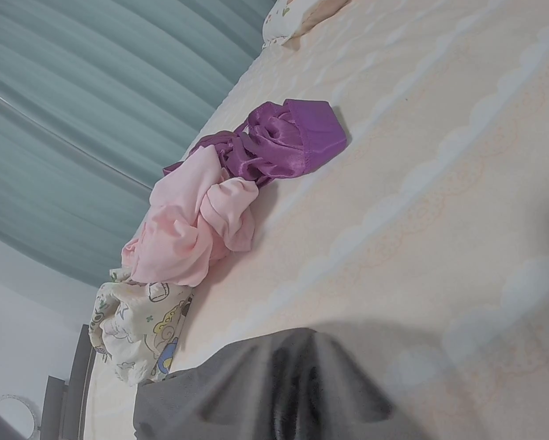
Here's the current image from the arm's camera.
Find the depth of the surface at (x=429, y=144).
Answer: The surface at (x=429, y=144) sits about 11.4cm away.
Compute the depth of the surface at (x=137, y=323) in camera coordinates.
Answer: Around 19.9cm.
please estimate depth for the surface at (x=459, y=130)
Answer: Looks like 10.1cm.
Give me the depth of the surface at (x=263, y=247).
Answer: I'd estimate 20.0cm.
Camera-wise, the surface at (x=475, y=212) or the surface at (x=342, y=44), which is closer?
Answer: Looks like the surface at (x=475, y=212).
From the viewpoint of this shot, is the surface at (x=436, y=199) under 5cm away?
Answer: no
Find the real distance, not the image one, between the surface at (x=459, y=130) and the surface at (x=475, y=212).
Answer: I'd say 5.3cm.
